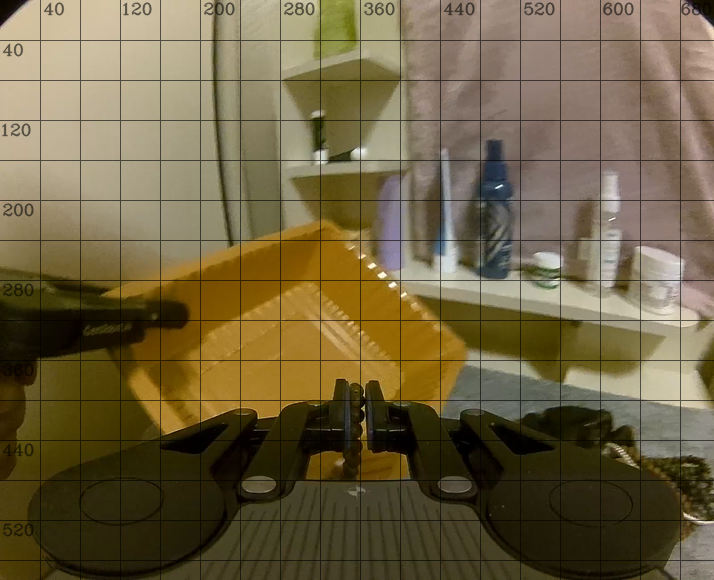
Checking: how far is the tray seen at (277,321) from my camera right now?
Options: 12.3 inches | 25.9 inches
12.3 inches
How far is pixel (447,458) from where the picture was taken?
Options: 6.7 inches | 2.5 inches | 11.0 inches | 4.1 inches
2.5 inches
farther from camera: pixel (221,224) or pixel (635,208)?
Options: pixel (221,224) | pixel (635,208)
pixel (221,224)
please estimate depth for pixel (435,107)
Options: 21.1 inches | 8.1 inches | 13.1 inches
13.1 inches
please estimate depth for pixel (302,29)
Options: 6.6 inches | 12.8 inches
12.8 inches
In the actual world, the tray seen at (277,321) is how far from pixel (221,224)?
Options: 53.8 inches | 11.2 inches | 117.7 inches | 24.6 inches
11.2 inches
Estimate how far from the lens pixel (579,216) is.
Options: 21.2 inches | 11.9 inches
11.9 inches
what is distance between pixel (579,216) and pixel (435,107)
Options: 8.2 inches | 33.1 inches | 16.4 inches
8.2 inches
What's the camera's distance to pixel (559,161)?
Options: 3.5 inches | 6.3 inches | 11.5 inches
11.5 inches
